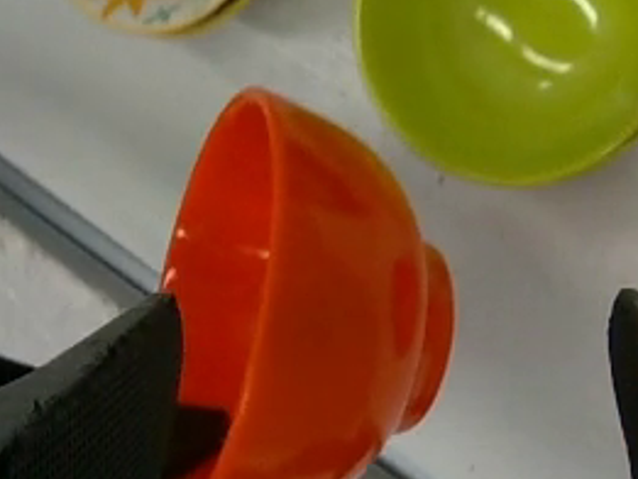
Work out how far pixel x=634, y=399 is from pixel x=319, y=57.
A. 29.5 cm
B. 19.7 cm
A.
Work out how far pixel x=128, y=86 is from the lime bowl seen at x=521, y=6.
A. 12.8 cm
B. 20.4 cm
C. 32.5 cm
B.
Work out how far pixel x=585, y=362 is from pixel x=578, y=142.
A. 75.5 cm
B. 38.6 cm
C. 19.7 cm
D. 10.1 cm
D.
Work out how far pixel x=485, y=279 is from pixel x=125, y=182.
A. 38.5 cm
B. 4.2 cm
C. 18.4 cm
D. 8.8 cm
C.
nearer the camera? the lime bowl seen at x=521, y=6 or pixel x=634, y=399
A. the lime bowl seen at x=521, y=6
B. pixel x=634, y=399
B.
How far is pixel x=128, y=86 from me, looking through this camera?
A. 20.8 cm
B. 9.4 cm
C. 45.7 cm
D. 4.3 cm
C.
